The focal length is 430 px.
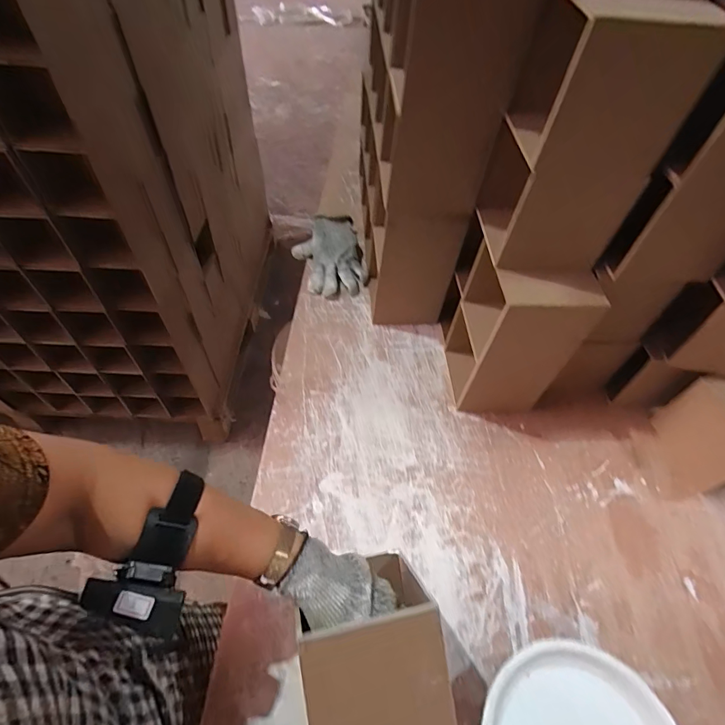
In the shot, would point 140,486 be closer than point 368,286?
Yes

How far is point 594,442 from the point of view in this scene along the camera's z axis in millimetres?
596

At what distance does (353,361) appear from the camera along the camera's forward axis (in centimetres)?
66.0

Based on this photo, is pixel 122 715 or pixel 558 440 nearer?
pixel 122 715

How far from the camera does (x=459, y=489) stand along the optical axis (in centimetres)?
54.9

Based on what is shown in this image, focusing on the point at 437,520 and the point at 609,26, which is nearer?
the point at 609,26

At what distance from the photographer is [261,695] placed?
16.25 inches

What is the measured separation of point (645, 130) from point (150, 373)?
1.08m

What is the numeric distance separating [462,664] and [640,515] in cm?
28.9

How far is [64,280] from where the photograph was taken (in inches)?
32.57

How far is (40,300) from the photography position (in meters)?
0.87

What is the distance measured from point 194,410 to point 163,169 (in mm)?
618

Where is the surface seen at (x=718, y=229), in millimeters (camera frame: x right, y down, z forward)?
(342, -128, 419)

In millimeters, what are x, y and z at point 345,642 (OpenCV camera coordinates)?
(-13, 209, 320)

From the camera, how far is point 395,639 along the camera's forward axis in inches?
12.83

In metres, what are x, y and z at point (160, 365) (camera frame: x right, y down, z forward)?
(-0.500, 0.008, 1.050)

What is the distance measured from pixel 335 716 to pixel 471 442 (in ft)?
1.16

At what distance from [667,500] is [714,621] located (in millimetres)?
133

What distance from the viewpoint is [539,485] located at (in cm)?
55.7

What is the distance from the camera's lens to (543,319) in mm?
461

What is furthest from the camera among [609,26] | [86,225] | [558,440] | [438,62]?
[86,225]

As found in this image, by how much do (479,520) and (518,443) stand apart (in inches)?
5.01

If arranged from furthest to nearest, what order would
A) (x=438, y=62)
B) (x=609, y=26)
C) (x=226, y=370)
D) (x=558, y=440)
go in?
(x=226, y=370) > (x=558, y=440) > (x=438, y=62) > (x=609, y=26)
